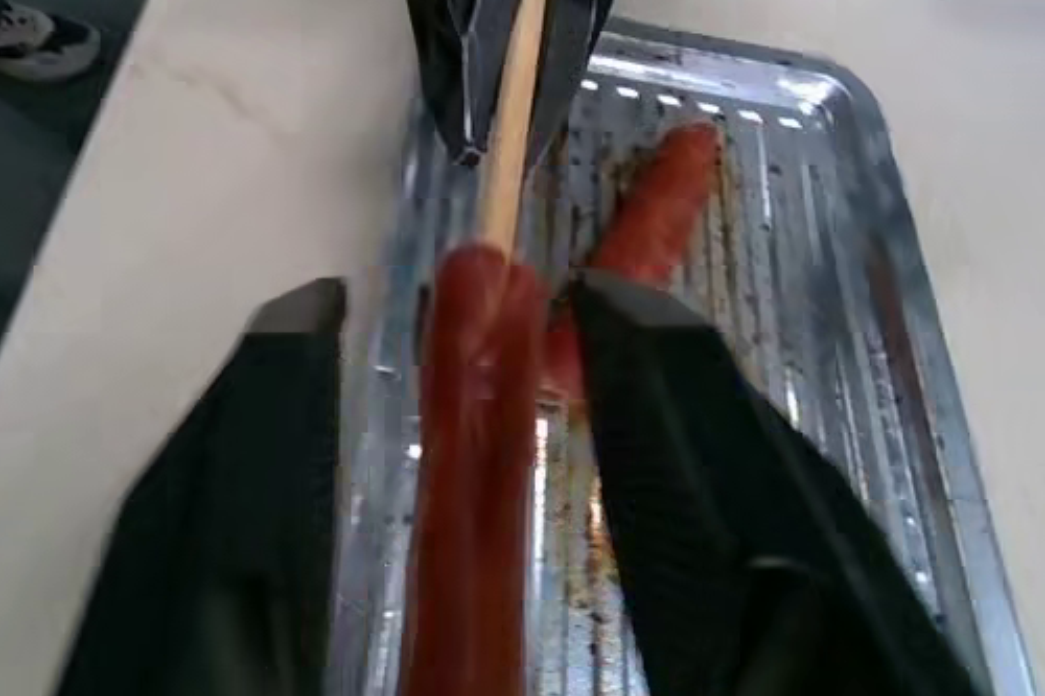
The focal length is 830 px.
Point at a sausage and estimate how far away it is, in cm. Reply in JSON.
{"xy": [465, 659], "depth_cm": 8.0}
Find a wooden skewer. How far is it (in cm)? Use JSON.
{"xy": [502, 184], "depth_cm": 11.6}
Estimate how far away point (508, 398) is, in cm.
9.6
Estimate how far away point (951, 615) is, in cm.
16.8
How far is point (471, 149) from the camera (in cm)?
12.6
